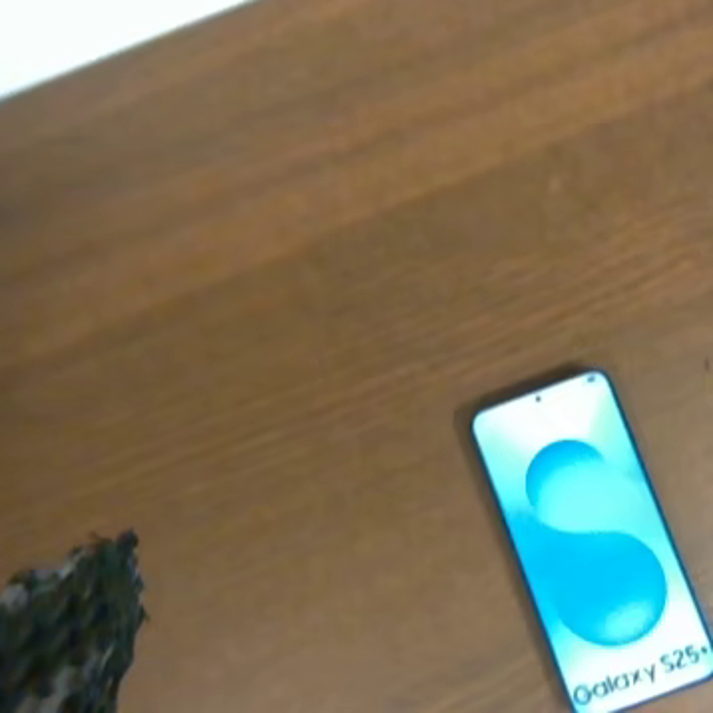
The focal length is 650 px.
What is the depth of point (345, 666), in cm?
32.1
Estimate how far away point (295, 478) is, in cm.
33.5
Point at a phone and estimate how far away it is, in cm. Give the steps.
Location: (608, 582)
Edge pixels: (523, 569), (663, 518)
Size in pixels = √((663 - 523)² + (569 - 518)²) = 149 px
Actual size ≈ 7.4 cm
Depth = focal length × actual size / size in pixels = 650 × 7.4 / 149 = 32.3 cm
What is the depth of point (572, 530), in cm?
31.9
